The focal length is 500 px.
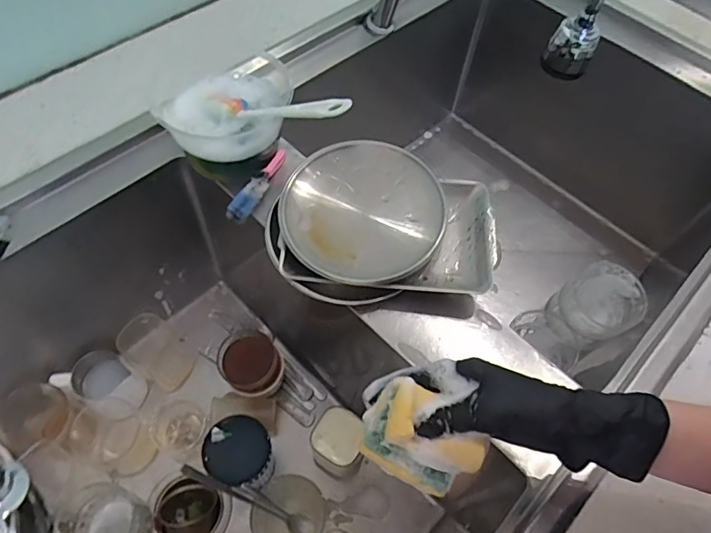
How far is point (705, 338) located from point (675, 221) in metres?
0.67

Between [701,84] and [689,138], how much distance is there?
199 mm

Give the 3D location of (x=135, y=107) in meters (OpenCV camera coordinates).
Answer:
(-0.262, -0.189, 0.597)

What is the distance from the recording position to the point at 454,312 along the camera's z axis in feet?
1.64

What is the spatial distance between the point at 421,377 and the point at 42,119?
516 mm

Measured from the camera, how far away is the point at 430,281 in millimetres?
492

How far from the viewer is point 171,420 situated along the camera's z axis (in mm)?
673

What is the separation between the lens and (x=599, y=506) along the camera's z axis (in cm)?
40.6

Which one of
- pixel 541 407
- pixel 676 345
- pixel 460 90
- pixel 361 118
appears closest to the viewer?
pixel 541 407

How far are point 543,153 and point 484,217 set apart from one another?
0.64 meters

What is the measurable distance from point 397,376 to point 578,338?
0.33 m

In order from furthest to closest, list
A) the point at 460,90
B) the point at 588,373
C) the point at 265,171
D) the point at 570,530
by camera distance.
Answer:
the point at 460,90 > the point at 588,373 > the point at 265,171 > the point at 570,530

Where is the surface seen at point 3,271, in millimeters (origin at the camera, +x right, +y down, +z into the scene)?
(-481, 6, 684)

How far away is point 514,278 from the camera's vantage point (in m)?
0.84

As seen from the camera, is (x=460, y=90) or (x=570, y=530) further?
(x=460, y=90)

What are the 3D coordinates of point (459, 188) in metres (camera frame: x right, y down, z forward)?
(0.113, -0.084, 0.540)

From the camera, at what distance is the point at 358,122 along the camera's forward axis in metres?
0.87

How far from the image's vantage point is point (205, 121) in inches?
21.36

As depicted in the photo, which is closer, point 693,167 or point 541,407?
point 541,407

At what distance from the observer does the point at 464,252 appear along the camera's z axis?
515 mm

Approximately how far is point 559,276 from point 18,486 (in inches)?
31.06

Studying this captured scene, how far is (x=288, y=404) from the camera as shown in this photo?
72.3 centimetres

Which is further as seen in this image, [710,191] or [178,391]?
[710,191]
